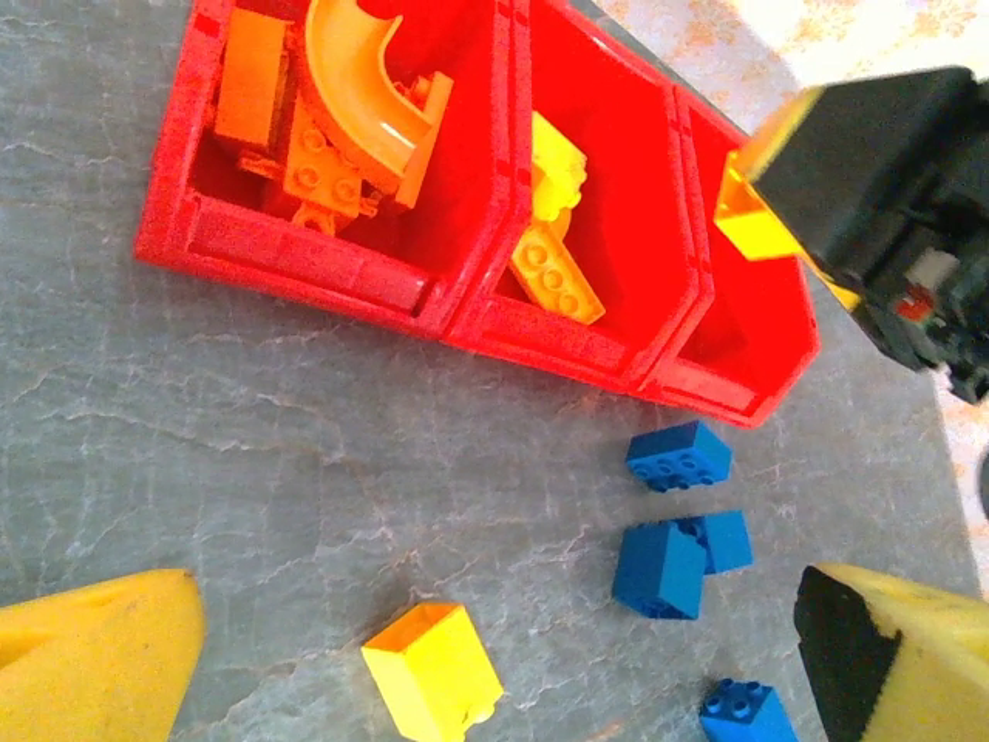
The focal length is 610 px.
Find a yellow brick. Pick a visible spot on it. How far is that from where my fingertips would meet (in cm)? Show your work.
Where the fingertips would meet: at (494, 597), depth: about 9.4 cm
Yellow brick: at (430, 668), depth: about 21.8 cm
Ahead = object depth - fingertip depth = 21.8 - 9.4 = 12.4 cm
Right of the fingertips: about -2.2 cm
Down from the fingertips: about 7.2 cm
Total distance = sqrt(ahead^2 + right^2 + down^2) = sqrt(12.4^2 + (-2.2)^2 + 7.2^2) = 14.5 cm
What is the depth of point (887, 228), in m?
0.170
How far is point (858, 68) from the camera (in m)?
0.556
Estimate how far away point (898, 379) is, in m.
0.651
